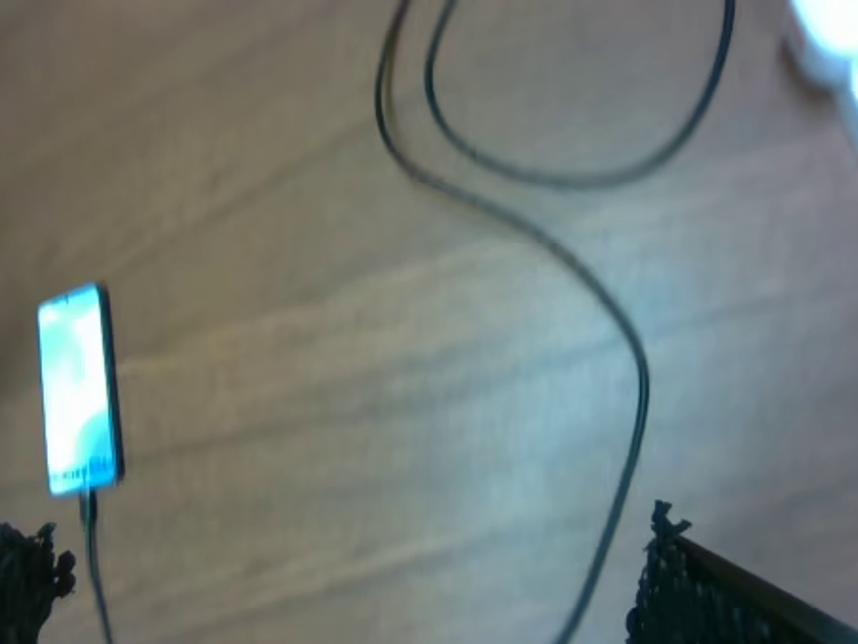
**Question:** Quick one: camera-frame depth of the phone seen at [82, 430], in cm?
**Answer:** About 48.4 cm

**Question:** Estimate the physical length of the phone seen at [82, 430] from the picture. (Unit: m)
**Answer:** About 0.162 m

